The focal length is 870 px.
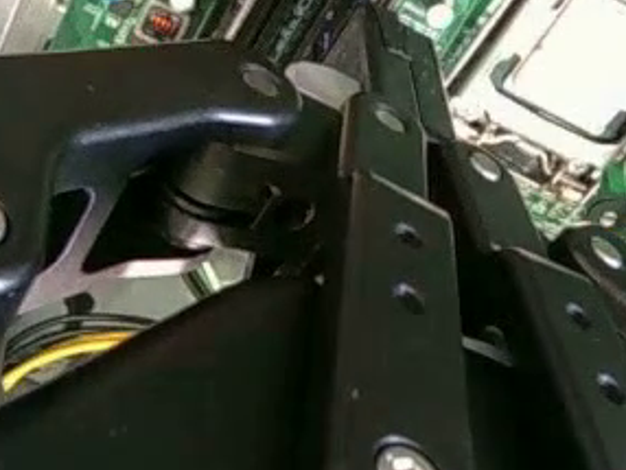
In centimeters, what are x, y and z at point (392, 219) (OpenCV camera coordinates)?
(0.9, -0.2, 9.7)

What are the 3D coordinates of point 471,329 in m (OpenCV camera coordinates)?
(0.019, 0.011, 0.108)

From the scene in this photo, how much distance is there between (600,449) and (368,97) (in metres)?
0.064

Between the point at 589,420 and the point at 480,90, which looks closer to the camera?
the point at 589,420

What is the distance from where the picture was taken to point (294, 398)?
7.9 cm

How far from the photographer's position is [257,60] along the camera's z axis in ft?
0.396

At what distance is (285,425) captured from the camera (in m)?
0.076

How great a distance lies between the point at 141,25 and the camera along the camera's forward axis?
205 millimetres

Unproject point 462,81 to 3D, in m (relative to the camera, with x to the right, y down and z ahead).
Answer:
(0.038, -0.038, 0.214)

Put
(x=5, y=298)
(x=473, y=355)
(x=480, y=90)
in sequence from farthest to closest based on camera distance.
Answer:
(x=480, y=90) → (x=473, y=355) → (x=5, y=298)

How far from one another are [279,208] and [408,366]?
0.041 meters

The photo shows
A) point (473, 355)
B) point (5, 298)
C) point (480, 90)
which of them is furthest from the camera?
point (480, 90)

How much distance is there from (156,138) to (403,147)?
35 millimetres

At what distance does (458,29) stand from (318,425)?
0.157m

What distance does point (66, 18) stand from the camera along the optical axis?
212 millimetres

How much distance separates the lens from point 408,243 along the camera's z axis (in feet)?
0.317

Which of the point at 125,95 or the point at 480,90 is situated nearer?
the point at 125,95

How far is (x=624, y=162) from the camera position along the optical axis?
0.754ft

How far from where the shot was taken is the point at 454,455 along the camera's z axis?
0.072 m

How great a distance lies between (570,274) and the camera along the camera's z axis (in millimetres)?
105
